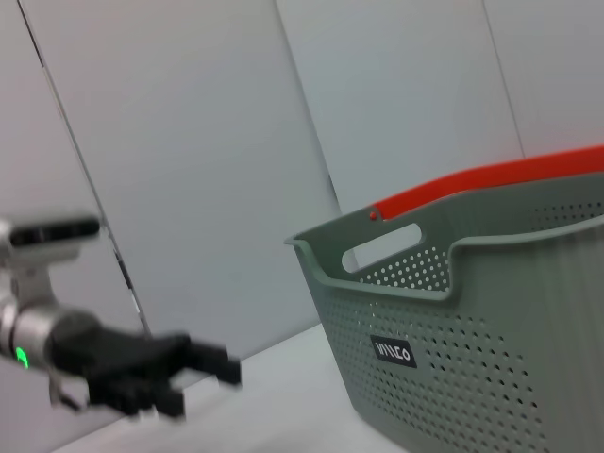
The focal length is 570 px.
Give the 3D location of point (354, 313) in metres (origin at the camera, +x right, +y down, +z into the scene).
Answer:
(0.040, 0.073, 0.488)

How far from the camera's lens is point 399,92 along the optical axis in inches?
29.75

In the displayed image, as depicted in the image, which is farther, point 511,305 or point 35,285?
point 35,285

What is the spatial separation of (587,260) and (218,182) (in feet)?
2.242

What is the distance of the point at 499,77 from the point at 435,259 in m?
0.212

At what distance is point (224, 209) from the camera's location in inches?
35.65

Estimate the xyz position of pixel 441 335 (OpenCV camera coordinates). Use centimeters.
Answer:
(8.9, 7.2, 38.4)

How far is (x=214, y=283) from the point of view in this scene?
35.37 inches

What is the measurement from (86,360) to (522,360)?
0.330 metres

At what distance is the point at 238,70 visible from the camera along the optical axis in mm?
914

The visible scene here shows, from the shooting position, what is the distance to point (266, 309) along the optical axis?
928 mm

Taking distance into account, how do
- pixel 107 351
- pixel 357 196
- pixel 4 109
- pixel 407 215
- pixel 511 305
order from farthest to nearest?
pixel 357 196
pixel 4 109
pixel 407 215
pixel 107 351
pixel 511 305

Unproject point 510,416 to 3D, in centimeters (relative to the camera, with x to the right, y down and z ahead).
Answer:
(12.4, 11.6, 35.5)

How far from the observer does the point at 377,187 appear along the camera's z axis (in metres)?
0.868

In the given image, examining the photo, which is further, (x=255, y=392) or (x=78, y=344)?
(x=255, y=392)

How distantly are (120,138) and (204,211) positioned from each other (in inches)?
6.44

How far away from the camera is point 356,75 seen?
0.821 metres

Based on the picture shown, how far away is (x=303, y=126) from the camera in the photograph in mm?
957

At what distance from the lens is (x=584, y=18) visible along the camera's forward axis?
510mm

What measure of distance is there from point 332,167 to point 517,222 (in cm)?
39.4

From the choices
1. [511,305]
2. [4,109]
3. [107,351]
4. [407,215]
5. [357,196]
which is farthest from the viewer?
[357,196]

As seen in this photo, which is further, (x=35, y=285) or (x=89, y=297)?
(x=89, y=297)

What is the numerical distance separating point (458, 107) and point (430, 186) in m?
0.100
